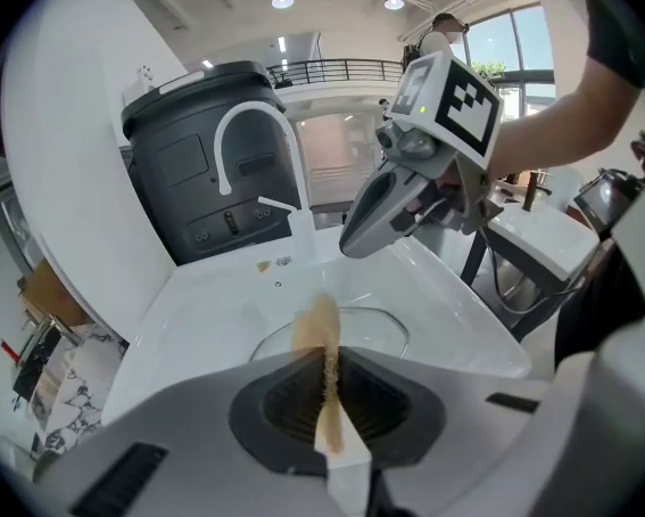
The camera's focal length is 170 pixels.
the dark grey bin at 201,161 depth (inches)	16.8
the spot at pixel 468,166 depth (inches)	3.6
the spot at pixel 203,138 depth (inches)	15.5
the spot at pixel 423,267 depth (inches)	12.4
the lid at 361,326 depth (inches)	15.7
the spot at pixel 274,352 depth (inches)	14.8
